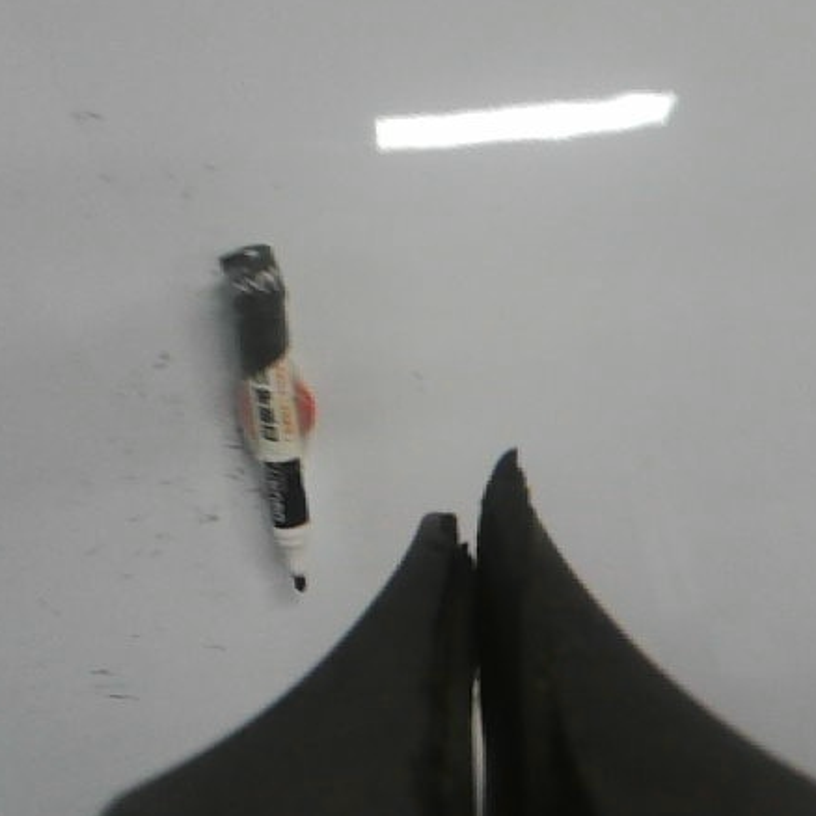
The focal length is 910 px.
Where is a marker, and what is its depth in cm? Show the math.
Pixel: (272, 427)
Edges: (255, 244), (296, 587)
Span in the image = √((296 − 255)² + (587 − 244)²) = 345 px
Physical span ≈ 14.3 cm
Distance = focal length × physical span ÷ span in the image = 910 × 14.3 ÷ 345 = 37.7 cm
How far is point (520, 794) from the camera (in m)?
0.08
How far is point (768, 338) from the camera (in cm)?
40.6
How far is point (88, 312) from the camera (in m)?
0.35
